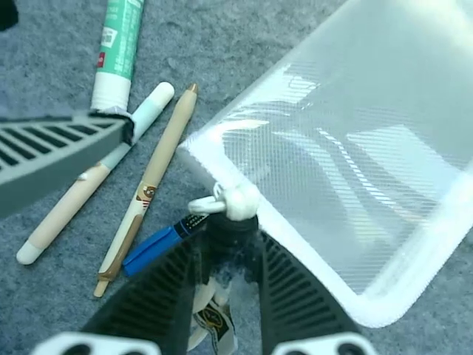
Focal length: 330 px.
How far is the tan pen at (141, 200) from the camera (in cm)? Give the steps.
Physical size ~ 14.4 cm
Edges: (97, 296), (195, 84)
Size in pixels = sqrt((195 - 97)**2 + (296 - 84)**2) = 234 px
Distance from the camera = focal length * physical size / size in pixels = 330 * 14.4 / 234 = 20.3 cm
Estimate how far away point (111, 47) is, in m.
0.193
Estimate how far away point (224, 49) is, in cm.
21.2
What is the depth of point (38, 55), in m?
0.211
